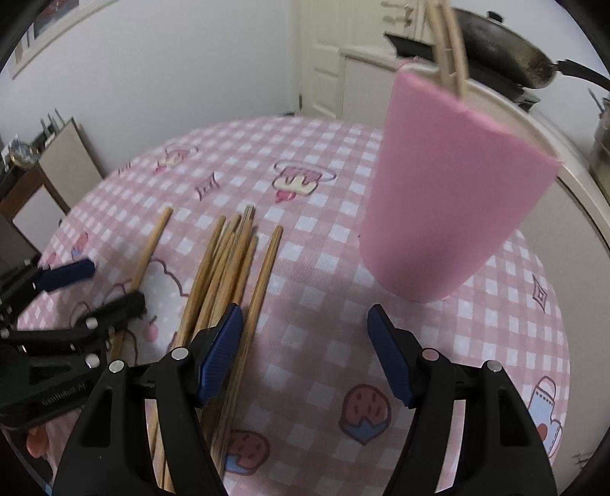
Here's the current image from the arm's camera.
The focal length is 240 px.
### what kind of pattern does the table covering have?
it has a pink and white checked pattern with little cartoon pictures printed on it.

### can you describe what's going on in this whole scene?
a robot gripper is open over a table with a checked cover, where a bunch of thin wooden sticks lies near a pink cup that has a couple more sticks in it. another black gripper reaches in from the left. behind the table there's a counter with a dark frying pan on it, plus a pale wall and a door.

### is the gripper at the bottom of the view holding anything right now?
no, its jaws are open with nothing clamped between them, though its left finger is right by some thin wooden sticks.

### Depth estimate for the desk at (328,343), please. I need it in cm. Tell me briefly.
Looks like 11.6 cm.

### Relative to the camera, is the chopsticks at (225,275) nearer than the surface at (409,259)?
No.

